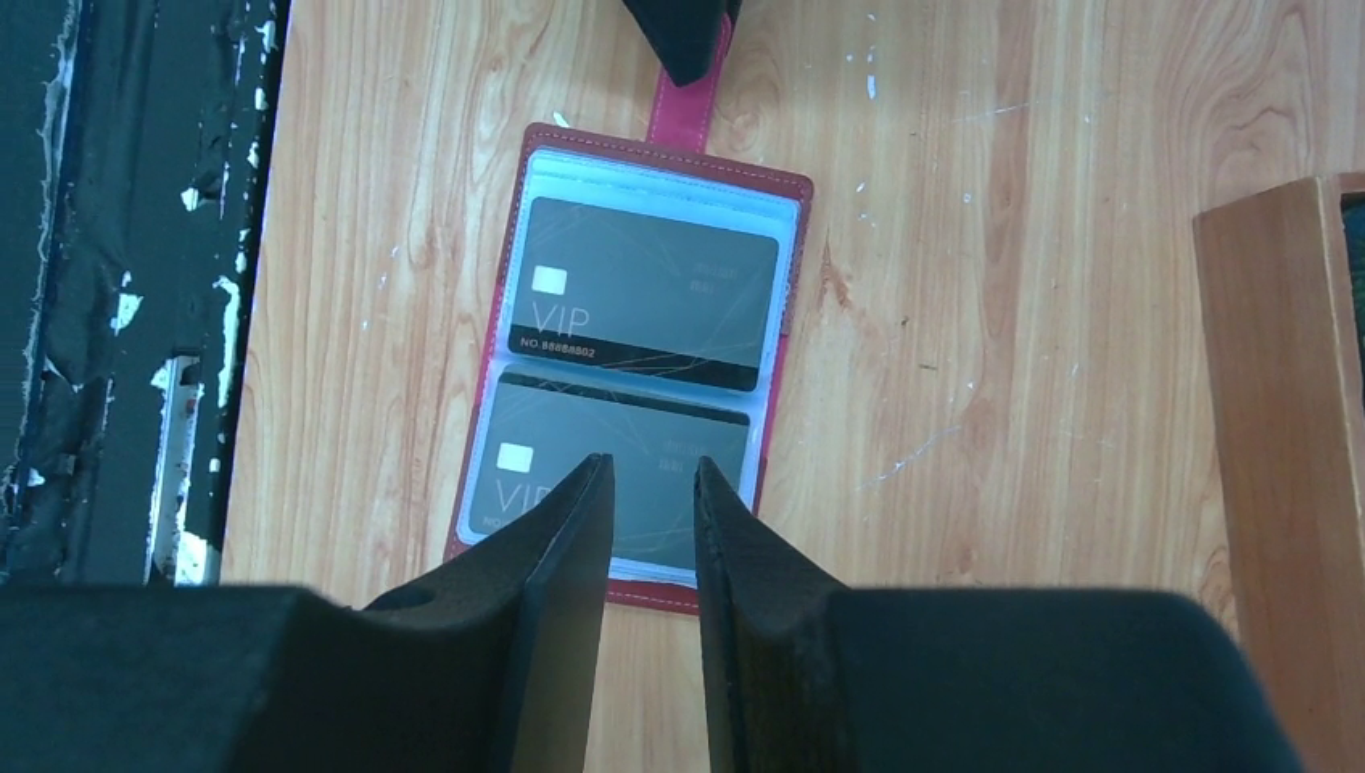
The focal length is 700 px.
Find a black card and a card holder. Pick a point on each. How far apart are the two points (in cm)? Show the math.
Black card: at (641, 298), depth ~ 23.4 cm
Card holder: at (655, 232), depth ~ 23.5 cm
Difference across the image ~ 2.3 cm
Depth difference = 23.5 - 23.4 = 0.1 cm
Straight-line distance = sqrt(difference across the image**2 + depth difference**2) = sqrt(2.3**2 + 0.1**2) = 2.3 cm
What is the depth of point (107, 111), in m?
0.24
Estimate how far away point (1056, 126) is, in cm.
25.8
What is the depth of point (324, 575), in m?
0.24
